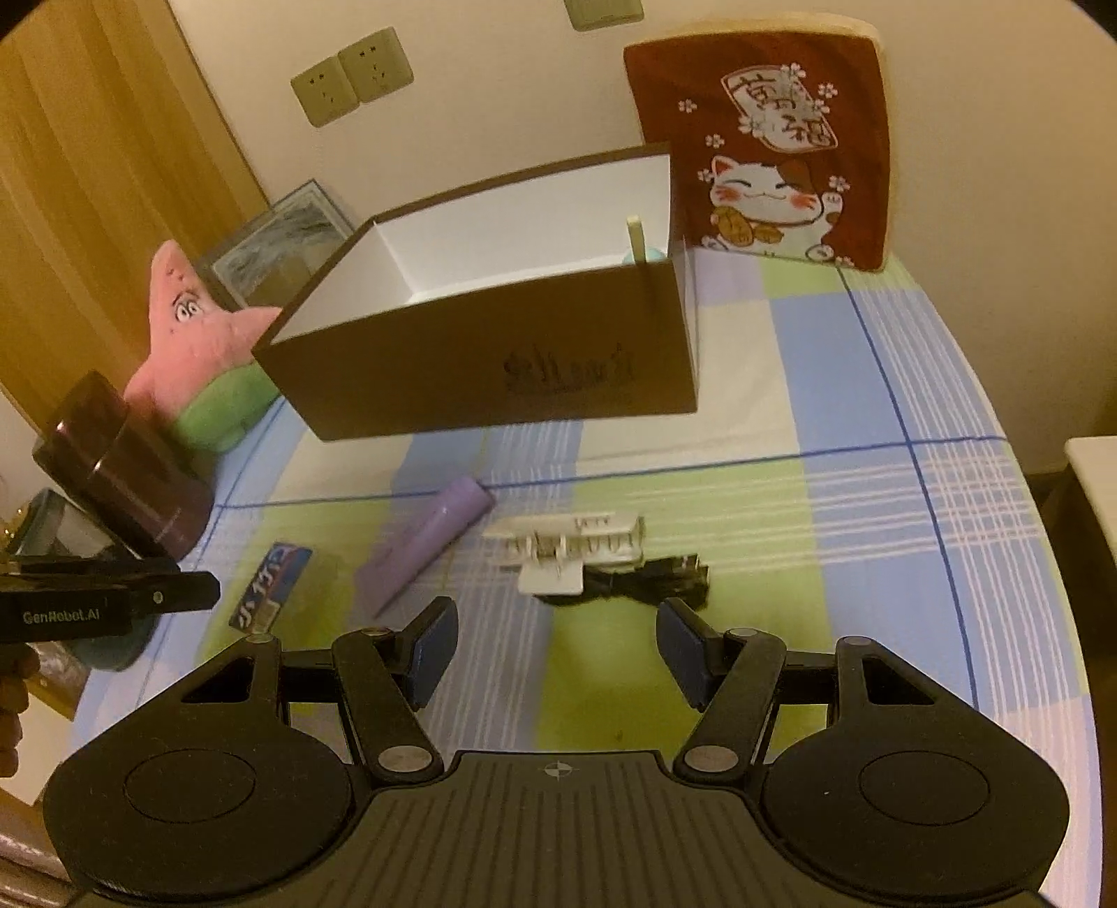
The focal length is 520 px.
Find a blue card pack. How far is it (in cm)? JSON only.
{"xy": [269, 587], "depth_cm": 31.8}
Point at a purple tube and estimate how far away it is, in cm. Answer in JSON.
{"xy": [426, 542], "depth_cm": 32.5}
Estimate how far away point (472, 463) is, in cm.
38.3
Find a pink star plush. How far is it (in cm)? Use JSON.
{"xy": [203, 343], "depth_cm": 44.0}
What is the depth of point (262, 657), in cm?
7.8
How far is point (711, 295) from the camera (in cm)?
42.8
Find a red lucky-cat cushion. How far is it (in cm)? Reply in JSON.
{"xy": [765, 140], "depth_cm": 35.2}
